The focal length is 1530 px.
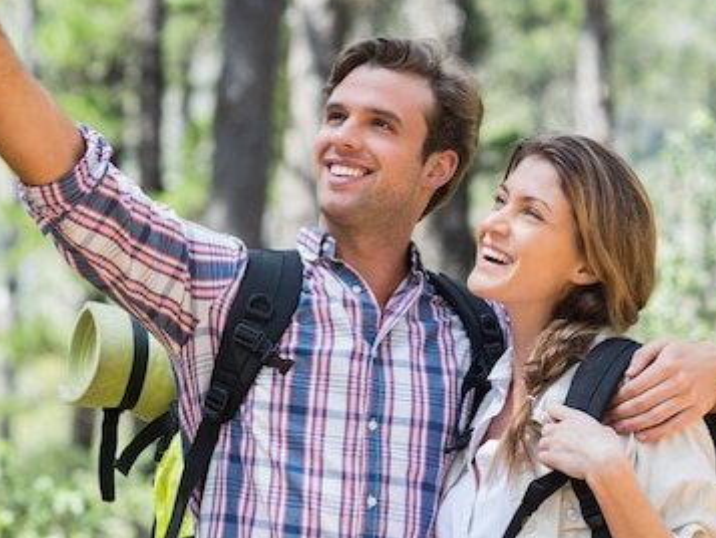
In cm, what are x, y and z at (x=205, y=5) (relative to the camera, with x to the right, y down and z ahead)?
(-165, -285, 1657)

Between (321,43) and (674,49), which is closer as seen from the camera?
(321,43)

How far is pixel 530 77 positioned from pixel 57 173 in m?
33.2

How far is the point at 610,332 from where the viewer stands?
2796mm

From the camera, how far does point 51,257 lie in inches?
1089

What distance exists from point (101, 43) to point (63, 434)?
13.8 m

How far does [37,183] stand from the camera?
96.5 inches

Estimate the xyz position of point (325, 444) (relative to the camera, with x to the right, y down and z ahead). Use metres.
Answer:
(-0.06, 0.32, 2.78)

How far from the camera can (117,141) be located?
15168mm

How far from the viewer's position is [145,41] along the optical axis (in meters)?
12.2

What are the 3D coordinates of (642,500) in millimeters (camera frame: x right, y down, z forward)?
(449, 366, 2419)

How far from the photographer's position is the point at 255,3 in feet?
31.6

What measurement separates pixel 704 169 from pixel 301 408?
3802 mm

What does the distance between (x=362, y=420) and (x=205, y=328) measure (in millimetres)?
333

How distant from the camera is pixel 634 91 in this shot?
146 ft

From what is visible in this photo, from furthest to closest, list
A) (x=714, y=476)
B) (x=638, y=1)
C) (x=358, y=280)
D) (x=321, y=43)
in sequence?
(x=638, y=1) > (x=321, y=43) > (x=358, y=280) > (x=714, y=476)

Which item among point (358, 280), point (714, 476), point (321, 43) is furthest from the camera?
point (321, 43)

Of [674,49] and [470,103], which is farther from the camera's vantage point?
[674,49]

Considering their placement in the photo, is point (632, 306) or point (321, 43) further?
point (321, 43)

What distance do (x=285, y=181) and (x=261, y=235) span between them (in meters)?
0.79

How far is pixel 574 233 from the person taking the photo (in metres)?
2.75

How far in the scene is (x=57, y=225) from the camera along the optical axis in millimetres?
2518

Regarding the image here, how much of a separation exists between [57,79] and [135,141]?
1.99m
